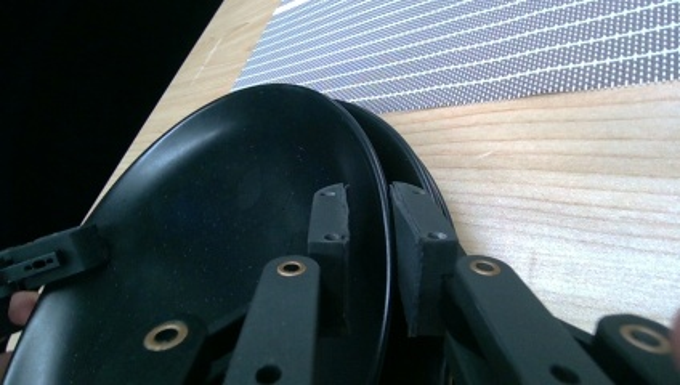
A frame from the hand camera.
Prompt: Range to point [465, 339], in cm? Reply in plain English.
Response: 6.4cm, roughly.

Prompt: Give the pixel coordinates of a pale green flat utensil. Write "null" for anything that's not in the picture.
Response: null

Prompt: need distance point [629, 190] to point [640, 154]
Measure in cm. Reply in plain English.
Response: ~1.3cm

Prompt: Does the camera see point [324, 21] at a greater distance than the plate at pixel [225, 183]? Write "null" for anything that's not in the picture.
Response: Yes.

